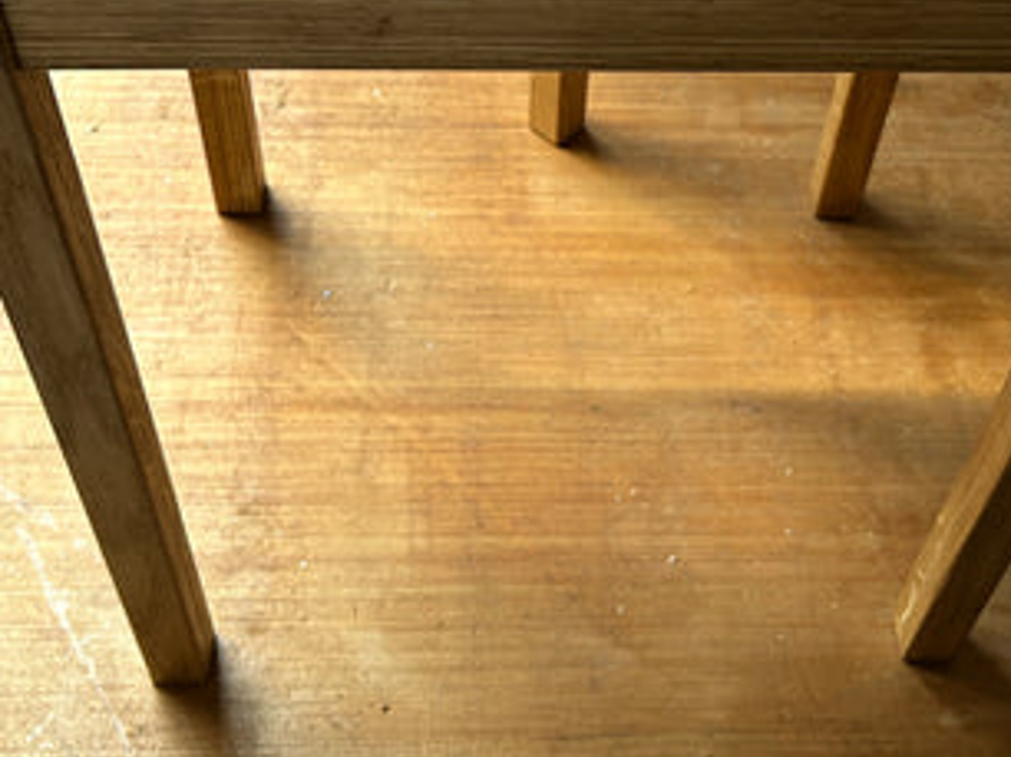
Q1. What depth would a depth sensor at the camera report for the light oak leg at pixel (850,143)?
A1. Its depth is about 1.50 m.

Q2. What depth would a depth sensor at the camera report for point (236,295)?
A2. Its depth is about 1.47 m.

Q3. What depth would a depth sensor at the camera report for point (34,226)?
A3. Its depth is about 1.05 m.

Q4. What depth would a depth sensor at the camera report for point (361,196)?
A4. Its depth is about 1.54 m.

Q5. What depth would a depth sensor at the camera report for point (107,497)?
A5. Its depth is about 1.17 m.

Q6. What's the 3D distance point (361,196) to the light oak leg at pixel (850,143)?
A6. Estimated: 0.32 m.

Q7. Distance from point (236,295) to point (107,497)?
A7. Estimated: 0.31 m.

